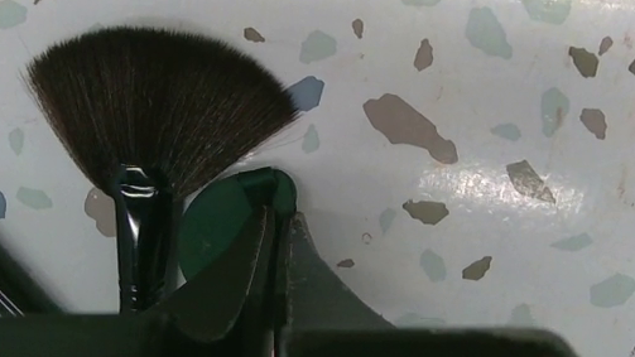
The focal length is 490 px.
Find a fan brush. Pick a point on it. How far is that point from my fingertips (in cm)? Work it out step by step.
Where the fingertips would meet: pixel (279, 222), depth: about 14.8 cm
Fan brush: pixel (154, 109), depth: about 13.5 cm
Ahead = object depth - fingertip depth = 13.5 - 14.8 = -1.3 cm
Right of the fingertips: about -3.4 cm
Down from the fingertips: about -3.3 cm
Distance = sqrt(ahead^2 + right^2 + down^2) = sqrt((-1.3)^2 + (-3.4)^2 + (-3.3)^2) = 4.9 cm
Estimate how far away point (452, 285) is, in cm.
15.4
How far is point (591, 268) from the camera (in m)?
0.149
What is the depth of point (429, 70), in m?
0.139
